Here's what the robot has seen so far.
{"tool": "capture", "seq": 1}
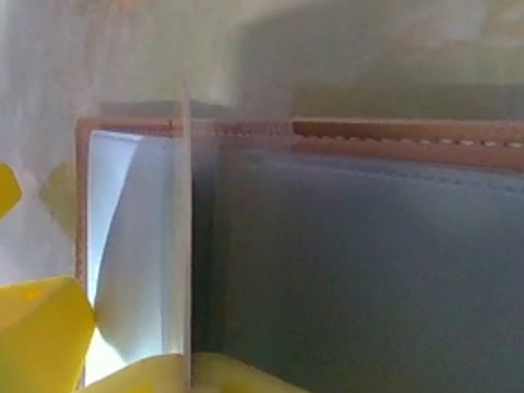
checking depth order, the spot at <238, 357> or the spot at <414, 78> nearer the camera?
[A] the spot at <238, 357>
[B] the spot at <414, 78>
[B] the spot at <414, 78>
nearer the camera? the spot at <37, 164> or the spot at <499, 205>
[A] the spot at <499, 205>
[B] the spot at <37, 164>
[A] the spot at <499, 205>
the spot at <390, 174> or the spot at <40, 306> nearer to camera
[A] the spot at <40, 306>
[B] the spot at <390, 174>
[B] the spot at <390, 174>
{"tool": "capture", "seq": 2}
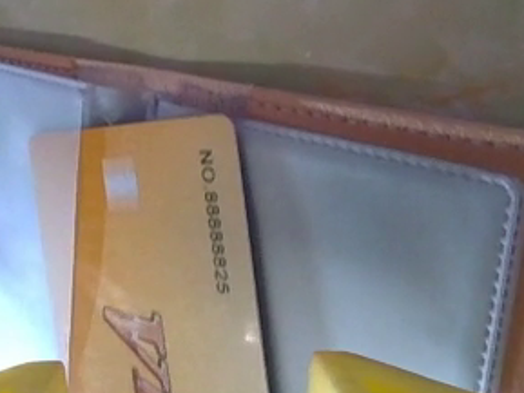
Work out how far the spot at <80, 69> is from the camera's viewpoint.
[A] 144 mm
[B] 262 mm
[A] 144 mm
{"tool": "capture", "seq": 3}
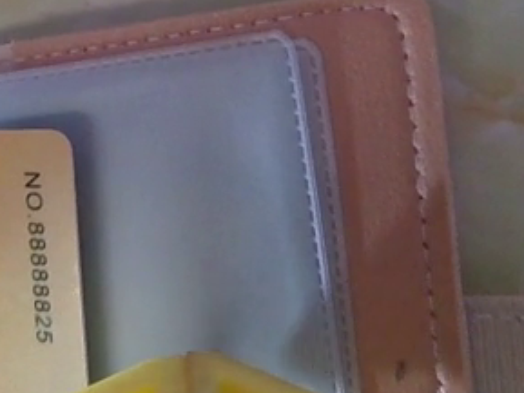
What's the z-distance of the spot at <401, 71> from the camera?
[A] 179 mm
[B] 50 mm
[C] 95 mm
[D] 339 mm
[C] 95 mm
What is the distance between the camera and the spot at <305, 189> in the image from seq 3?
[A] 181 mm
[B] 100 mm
[B] 100 mm
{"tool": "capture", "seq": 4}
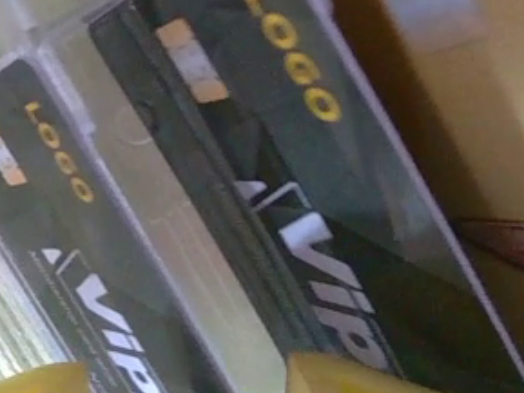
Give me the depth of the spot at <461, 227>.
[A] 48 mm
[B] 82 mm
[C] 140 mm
[B] 82 mm
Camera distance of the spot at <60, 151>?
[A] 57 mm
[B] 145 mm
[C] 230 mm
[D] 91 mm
[D] 91 mm
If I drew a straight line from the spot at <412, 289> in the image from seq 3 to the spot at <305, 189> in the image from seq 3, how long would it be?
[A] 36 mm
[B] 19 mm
[B] 19 mm
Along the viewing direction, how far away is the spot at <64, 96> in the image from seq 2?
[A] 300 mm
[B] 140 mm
[B] 140 mm
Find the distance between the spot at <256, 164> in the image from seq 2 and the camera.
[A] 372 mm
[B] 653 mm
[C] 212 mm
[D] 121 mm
[D] 121 mm
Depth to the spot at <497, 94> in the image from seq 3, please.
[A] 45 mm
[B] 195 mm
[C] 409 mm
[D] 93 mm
[D] 93 mm
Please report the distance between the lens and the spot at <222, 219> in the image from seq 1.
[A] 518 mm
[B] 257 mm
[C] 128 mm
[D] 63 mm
[C] 128 mm
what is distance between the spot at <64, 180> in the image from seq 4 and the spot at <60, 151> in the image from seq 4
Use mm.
5 mm.
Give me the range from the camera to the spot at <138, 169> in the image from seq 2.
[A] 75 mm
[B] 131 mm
[B] 131 mm
